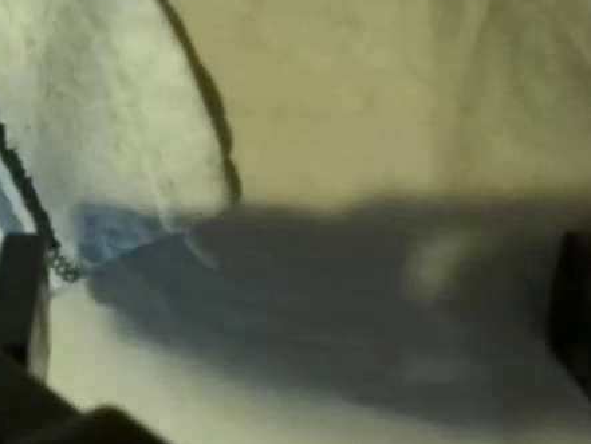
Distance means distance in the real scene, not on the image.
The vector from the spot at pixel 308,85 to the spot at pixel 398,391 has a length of 2.2 in.
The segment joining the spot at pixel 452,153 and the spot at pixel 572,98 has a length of 0.9 in.
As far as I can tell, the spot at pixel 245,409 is 7.2 in from the camera.
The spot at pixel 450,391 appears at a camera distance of 7.0 in.
